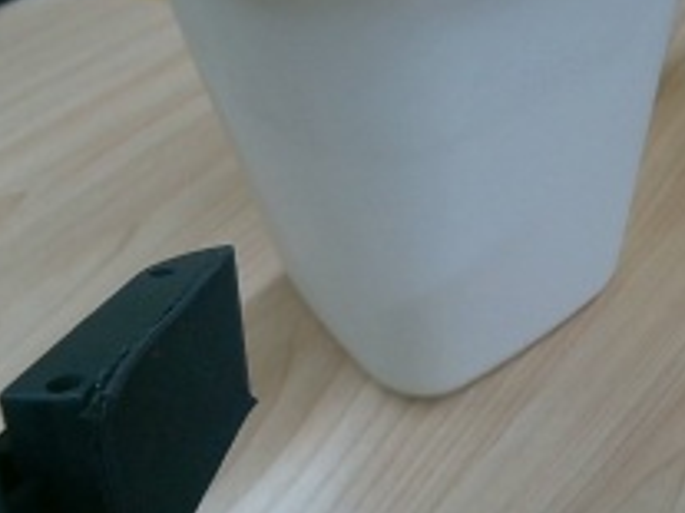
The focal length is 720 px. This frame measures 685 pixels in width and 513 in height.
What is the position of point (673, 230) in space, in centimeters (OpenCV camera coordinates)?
(12.9, -1.1, 26.4)

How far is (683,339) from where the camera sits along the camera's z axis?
0.229m

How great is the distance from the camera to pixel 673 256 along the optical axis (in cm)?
25.4

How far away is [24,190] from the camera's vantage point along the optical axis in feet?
1.151

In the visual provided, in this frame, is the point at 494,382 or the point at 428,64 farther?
the point at 494,382

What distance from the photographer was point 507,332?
22.3 cm

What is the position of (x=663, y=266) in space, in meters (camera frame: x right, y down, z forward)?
(0.119, 0.003, 0.252)

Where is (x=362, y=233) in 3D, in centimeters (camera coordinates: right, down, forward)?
(0.6, -0.6, 18.0)

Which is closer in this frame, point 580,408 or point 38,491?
point 38,491

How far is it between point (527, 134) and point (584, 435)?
0.100 metres

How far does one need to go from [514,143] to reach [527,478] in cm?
10.2

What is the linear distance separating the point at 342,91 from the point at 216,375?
0.077 m

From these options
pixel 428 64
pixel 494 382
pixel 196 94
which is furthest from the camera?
pixel 196 94

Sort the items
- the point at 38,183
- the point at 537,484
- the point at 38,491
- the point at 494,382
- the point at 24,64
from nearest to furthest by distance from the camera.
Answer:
1. the point at 38,491
2. the point at 537,484
3. the point at 494,382
4. the point at 38,183
5. the point at 24,64

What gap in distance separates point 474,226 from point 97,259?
0.183m

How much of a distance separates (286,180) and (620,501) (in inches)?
5.16

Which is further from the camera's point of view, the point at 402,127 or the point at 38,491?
the point at 402,127

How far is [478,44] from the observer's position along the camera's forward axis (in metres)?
0.146

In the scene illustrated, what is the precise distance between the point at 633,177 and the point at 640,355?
61 mm

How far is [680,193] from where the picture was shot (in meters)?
0.276

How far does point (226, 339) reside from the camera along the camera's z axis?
93 mm

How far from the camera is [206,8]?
0.513 feet

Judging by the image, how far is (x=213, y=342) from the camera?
0.293 feet
